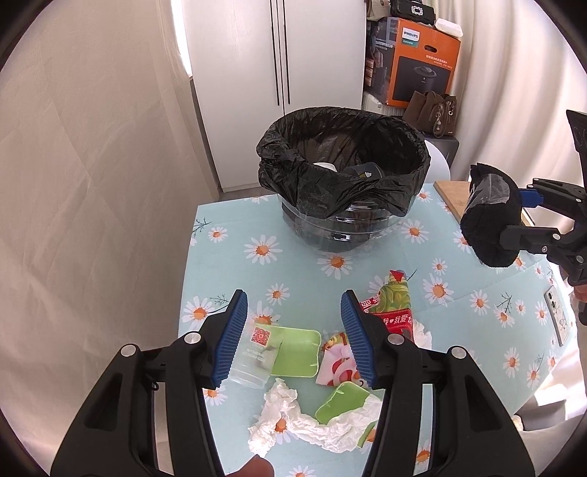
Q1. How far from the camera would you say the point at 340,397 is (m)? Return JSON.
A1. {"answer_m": 0.218}

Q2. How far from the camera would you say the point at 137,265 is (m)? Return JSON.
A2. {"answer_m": 0.493}

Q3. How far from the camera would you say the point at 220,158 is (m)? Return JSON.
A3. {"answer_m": 1.389}

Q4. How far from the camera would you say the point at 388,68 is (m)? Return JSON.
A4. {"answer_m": 0.834}

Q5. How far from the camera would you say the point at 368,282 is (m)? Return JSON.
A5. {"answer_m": 0.351}

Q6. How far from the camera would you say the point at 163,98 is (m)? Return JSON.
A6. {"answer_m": 0.633}

